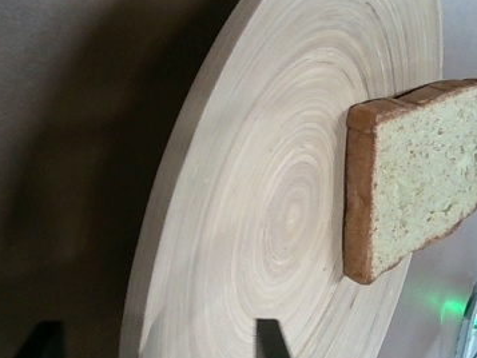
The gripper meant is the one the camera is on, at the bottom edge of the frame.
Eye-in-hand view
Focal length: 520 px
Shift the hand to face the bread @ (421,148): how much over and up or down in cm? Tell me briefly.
Approximately 15.0 centimetres to the right and 4.9 centimetres up.
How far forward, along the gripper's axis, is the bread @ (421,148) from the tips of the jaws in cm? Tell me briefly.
15.7 centimetres.
